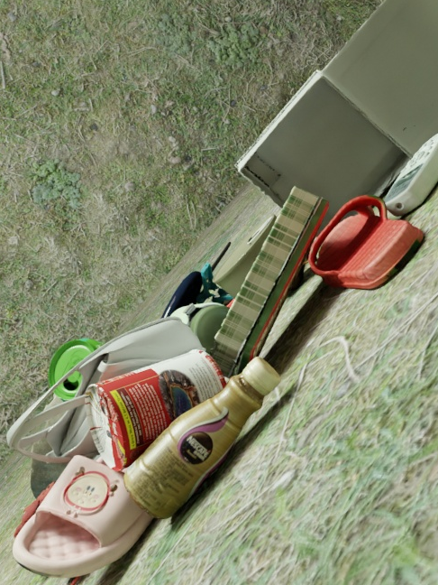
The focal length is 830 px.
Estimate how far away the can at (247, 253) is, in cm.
116.4
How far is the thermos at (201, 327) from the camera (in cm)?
114.0
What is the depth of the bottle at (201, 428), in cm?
74.8
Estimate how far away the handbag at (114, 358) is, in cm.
89.7
